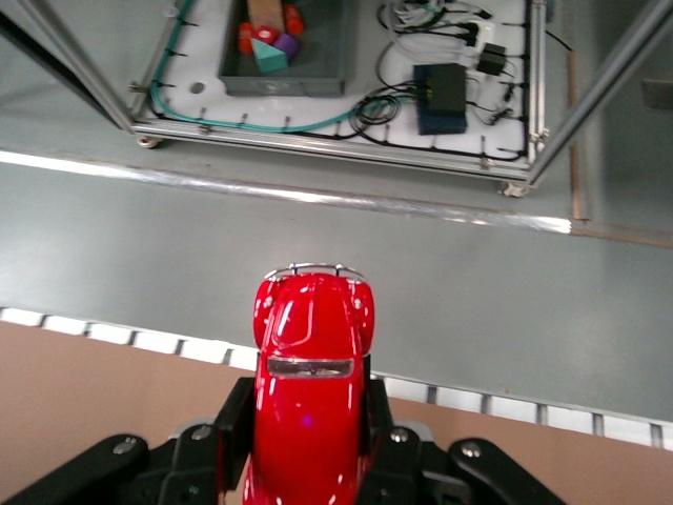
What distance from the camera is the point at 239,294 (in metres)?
1.108

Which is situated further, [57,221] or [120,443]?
[57,221]

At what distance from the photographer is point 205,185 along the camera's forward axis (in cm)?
122.1

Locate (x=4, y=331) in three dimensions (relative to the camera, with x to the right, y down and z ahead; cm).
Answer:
(-27.4, 6.3, 33.0)

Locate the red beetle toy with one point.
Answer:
[309,401]

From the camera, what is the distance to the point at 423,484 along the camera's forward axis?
10.5 cm

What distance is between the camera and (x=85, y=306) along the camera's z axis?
1.119 meters

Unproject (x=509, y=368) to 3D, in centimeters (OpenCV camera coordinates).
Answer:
(42.5, 28.5, 101.2)

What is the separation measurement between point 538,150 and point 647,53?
0.411m

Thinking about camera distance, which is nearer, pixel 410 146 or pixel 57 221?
pixel 410 146

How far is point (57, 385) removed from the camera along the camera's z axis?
314mm

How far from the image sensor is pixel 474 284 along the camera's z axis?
108.6 centimetres

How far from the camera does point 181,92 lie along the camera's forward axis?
120.8 cm

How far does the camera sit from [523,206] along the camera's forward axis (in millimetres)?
1155

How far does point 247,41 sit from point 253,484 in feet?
4.342

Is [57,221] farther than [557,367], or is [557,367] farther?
[57,221]

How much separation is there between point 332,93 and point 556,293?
830 mm

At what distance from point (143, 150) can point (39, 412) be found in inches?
44.36
